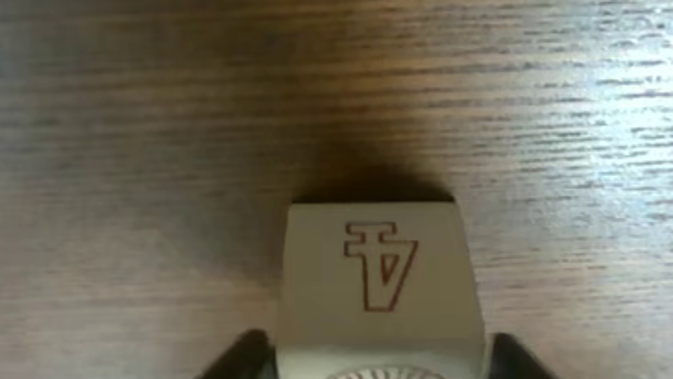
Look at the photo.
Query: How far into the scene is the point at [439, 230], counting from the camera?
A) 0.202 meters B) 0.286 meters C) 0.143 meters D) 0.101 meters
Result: D
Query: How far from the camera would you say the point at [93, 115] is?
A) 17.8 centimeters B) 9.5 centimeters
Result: B
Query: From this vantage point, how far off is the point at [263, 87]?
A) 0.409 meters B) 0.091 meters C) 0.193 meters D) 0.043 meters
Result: B
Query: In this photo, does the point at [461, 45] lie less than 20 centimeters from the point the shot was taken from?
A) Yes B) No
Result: A
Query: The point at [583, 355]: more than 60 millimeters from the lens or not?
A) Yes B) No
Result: A
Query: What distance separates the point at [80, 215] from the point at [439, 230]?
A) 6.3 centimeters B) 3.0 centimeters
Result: A
